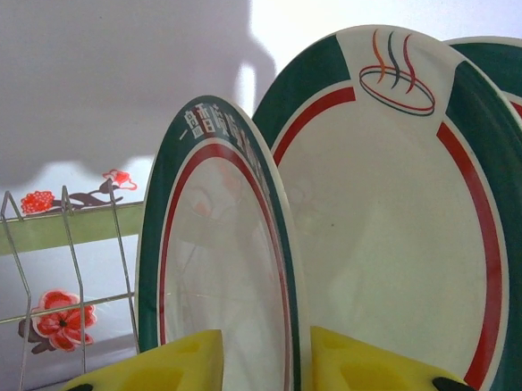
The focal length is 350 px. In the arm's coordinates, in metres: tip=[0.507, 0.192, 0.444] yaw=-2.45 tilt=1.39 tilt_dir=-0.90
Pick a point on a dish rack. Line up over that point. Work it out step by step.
Dish rack: pixel (79, 270)
Where the gripper would land: (261, 344)
Offset right in the picture ≈ -0.183 m
Offset up in the picture ≈ 0.219 m
Picture right, in the arm's axes = (cos(yaw), sin(yaw)) = (cos(-2.45), sin(-2.45)) = (-0.770, -0.638)
Picture up, in the arm's axes = (-sin(yaw), cos(yaw)) = (0.638, -0.770)
Move = offset right × picture right + offset up × picture up = -0.183 × (-0.770, -0.638) + 0.219 × (0.638, -0.770) = (0.281, -0.052) m
Goal = tip + move = (0.507, 0.192) + (0.281, -0.052) = (0.788, 0.140) m
Distance to move = √(0.281² + (-0.052)²) = 0.286 m
Lined up to begin with (within 0.02 m)? 0.286 ≥ 0.02, so no
